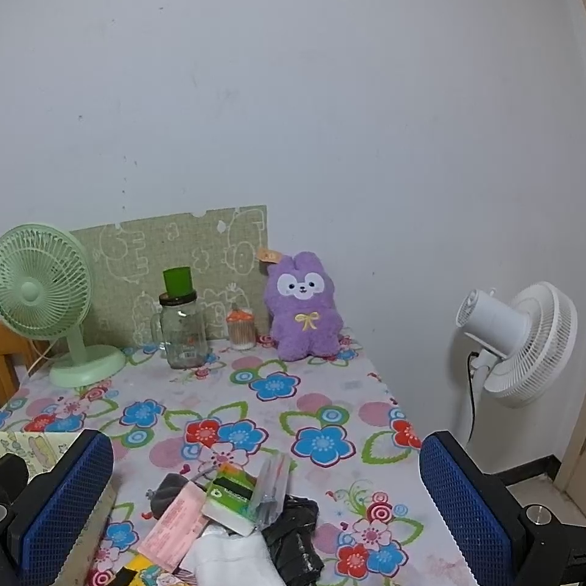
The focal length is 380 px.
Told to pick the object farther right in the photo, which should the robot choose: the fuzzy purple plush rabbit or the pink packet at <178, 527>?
the fuzzy purple plush rabbit
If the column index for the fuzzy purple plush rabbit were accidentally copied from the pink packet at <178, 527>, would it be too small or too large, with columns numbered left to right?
too small
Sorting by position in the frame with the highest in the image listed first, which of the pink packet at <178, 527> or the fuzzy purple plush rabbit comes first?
the fuzzy purple plush rabbit
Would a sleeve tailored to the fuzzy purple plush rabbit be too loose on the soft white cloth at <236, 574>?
yes
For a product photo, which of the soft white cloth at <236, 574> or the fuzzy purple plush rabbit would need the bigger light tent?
the fuzzy purple plush rabbit
